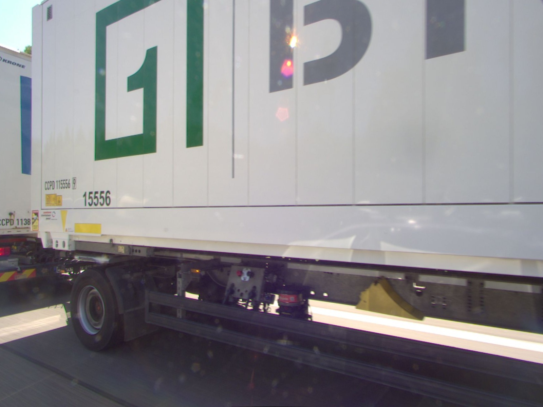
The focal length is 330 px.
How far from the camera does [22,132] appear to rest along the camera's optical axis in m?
4.92

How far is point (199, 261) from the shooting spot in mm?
3339

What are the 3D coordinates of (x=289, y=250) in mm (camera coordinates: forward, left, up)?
(2374, -128, -323)

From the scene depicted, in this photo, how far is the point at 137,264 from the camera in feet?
10.5

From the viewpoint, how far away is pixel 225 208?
2.59 m

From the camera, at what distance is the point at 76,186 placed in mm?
3642

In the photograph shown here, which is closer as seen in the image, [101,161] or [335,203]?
[335,203]

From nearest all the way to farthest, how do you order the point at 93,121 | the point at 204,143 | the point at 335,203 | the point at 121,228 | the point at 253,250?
the point at 335,203
the point at 253,250
the point at 204,143
the point at 121,228
the point at 93,121

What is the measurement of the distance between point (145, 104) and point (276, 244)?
1.86 metres

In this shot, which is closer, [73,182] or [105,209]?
[105,209]

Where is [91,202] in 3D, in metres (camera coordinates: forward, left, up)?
(3.53, 1.92, 0.01)

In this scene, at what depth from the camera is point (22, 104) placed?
16.2ft

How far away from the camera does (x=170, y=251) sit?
118 inches

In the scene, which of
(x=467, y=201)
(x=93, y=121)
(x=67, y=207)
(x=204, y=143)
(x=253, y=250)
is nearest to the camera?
(x=467, y=201)

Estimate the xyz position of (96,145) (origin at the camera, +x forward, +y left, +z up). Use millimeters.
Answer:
(3512, 1846, 585)

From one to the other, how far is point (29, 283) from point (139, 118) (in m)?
3.47

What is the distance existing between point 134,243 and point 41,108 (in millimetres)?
3431

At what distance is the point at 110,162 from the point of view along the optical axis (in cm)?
340

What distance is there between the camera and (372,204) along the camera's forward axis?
2.04 metres

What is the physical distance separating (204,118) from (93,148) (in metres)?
1.56

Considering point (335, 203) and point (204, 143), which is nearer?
point (335, 203)

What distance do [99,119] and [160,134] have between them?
0.97 meters

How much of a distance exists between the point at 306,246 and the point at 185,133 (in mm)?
1418
